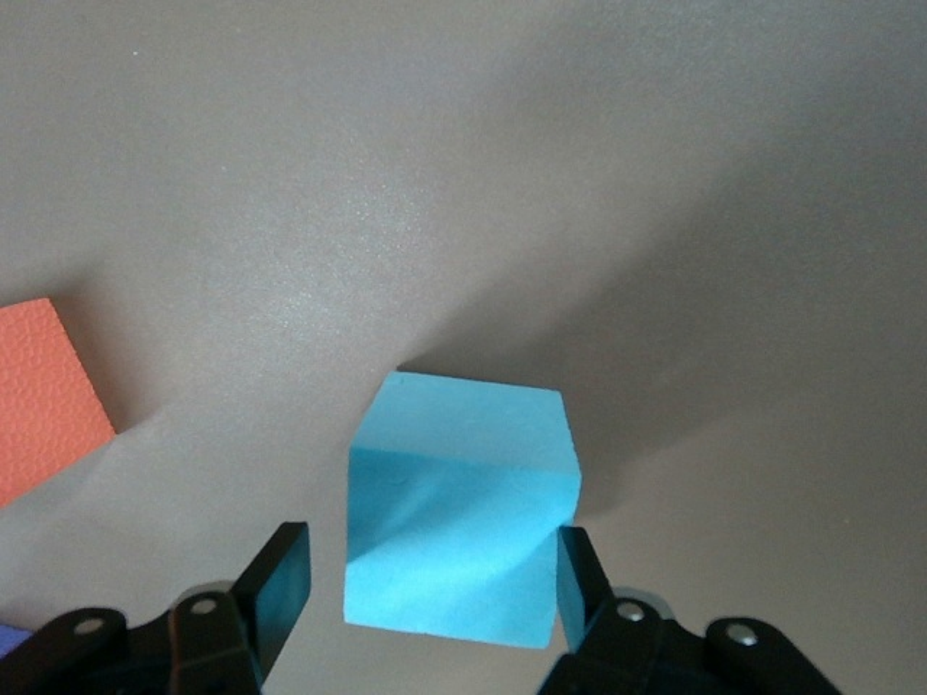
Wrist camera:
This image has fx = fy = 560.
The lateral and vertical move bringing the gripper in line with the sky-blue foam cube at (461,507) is 0.009 m to the right and 0.023 m up.
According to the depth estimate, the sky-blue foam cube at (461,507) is 0.148 m from the camera.
